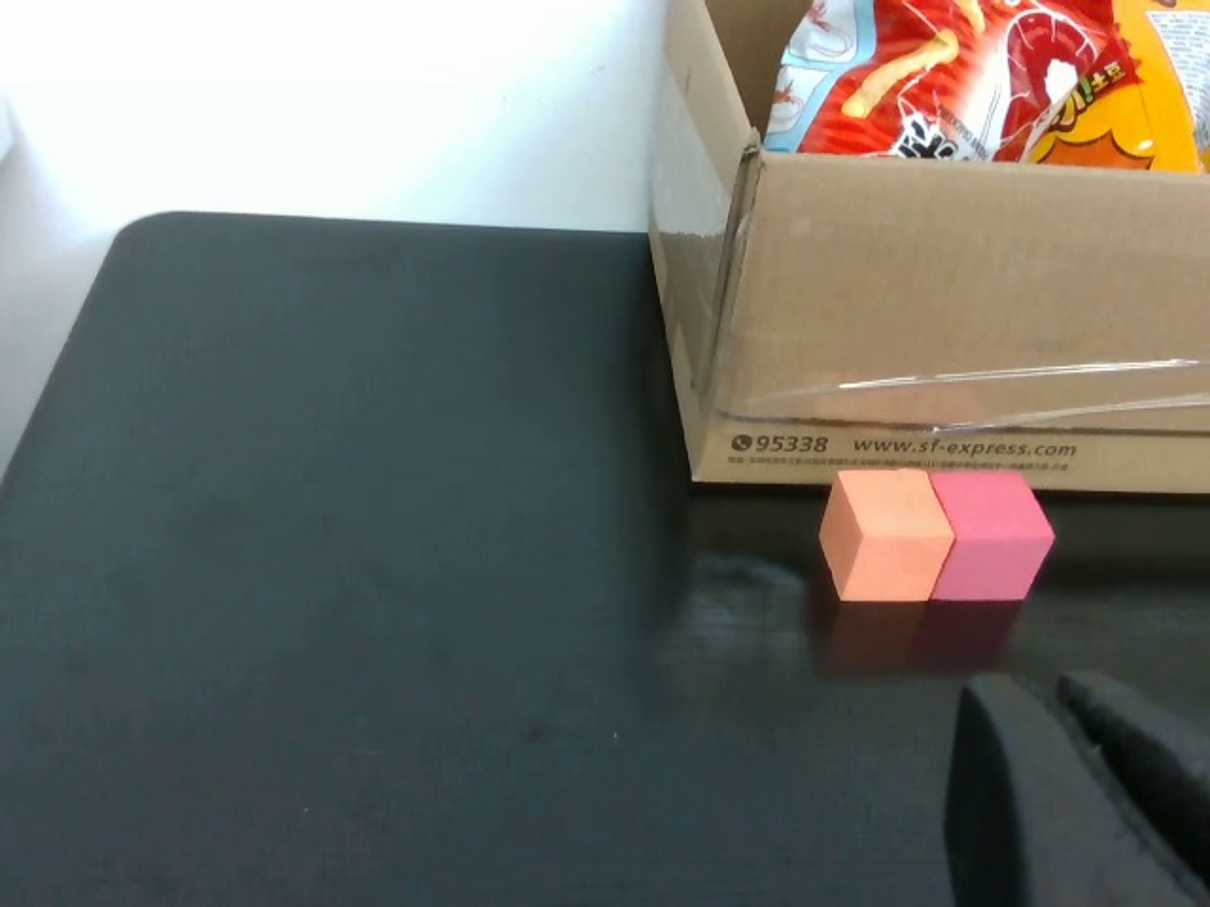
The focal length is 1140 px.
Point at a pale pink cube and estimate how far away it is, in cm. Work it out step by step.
Location: (1002, 528)
Endpoints: (992, 473), (992, 599)
Size in pixels = 599 − 473 = 126 px
Actual size ≈ 4.9 cm
Depth = focal length × actual size / size in pixels = 1140 × 4.9 / 126 = 44.3 cm
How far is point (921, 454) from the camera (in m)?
0.473
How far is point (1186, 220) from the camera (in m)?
0.403
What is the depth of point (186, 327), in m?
0.538
